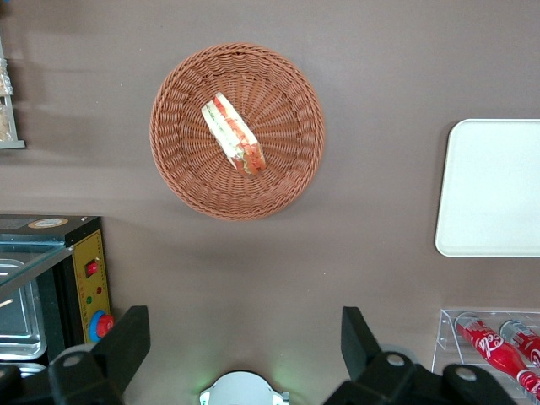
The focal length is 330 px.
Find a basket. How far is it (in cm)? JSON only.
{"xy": [267, 89], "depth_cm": 57.5}
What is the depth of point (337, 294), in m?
0.682
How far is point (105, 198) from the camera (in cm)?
63.9
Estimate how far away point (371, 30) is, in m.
0.557
